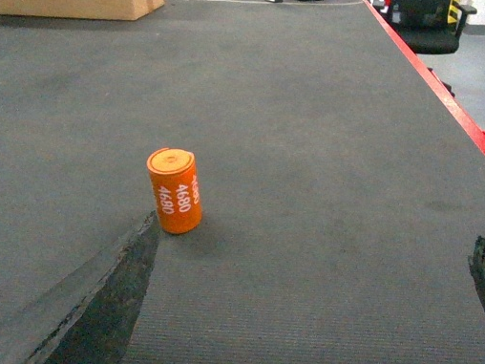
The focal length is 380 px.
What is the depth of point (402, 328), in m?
0.32
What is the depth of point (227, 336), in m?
0.31
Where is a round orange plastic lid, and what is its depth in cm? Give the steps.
Location: (166, 160)
Opposite edges: (150, 161), (192, 161)
Size in pixels = 192 − 150 = 42 px
True size ≈ 4.1 cm
Depth = focal length × true size ÷ size in pixels = 380 × 4.1 ÷ 42 = 37.1 cm
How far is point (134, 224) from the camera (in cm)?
40.7
